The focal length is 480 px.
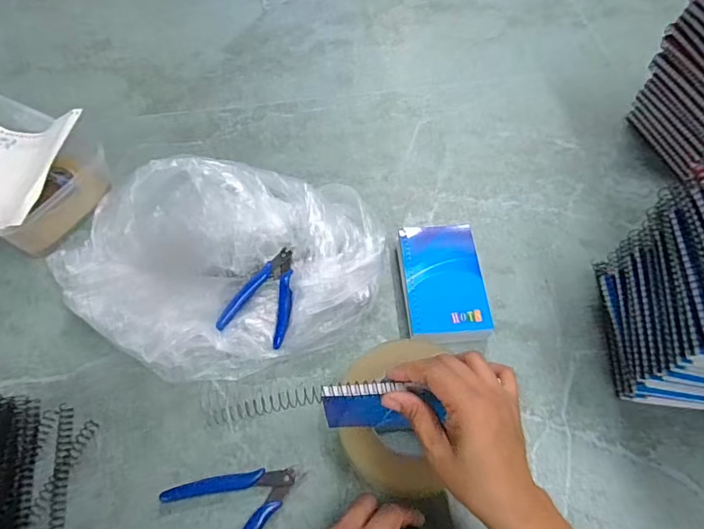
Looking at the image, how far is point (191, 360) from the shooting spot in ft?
1.608

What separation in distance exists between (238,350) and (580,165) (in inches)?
19.42

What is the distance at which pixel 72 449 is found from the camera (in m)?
0.462

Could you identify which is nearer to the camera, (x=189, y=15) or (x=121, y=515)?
(x=121, y=515)

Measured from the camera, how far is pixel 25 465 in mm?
444

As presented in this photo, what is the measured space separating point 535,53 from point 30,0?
0.936 m

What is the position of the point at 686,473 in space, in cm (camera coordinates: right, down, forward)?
(30.2, 18.8, 43.6)

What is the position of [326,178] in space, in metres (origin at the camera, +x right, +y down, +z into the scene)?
(-0.034, -0.114, 0.638)

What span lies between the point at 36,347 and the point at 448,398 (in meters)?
0.460

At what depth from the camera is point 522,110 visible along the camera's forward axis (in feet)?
2.284

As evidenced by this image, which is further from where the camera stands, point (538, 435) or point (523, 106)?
point (523, 106)

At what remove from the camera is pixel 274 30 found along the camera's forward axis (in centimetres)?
81.9

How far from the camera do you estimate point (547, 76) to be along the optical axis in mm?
744

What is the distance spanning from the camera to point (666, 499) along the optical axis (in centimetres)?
42.7

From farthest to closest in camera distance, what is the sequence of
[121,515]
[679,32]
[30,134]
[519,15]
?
1. [519,15]
2. [30,134]
3. [679,32]
4. [121,515]

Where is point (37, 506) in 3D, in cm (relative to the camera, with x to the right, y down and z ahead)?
(-28.3, 21.7, 43.4)

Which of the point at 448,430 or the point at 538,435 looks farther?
the point at 538,435

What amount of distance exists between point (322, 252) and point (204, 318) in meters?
0.136

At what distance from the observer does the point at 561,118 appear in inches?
27.06

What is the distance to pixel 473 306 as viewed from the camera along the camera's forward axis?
1.628 ft

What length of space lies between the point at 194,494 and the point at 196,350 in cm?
13.2

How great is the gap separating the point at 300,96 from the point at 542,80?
1.209ft

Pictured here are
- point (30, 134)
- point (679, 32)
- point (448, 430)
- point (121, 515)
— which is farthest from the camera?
point (30, 134)
